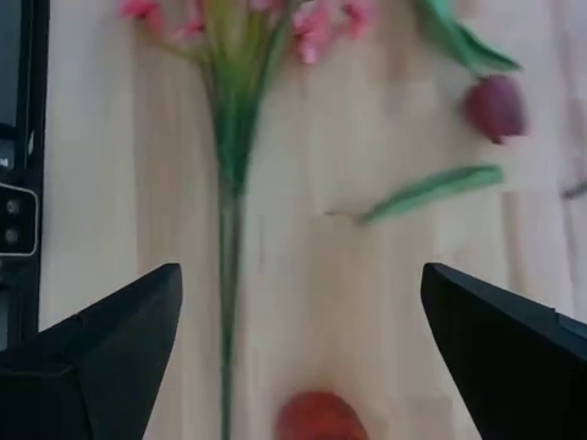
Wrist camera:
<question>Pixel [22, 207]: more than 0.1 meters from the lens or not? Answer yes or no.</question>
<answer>yes</answer>
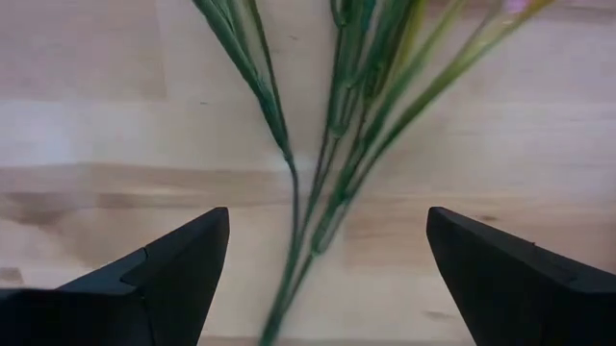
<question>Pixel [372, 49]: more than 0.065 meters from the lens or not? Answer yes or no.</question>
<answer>yes</answer>
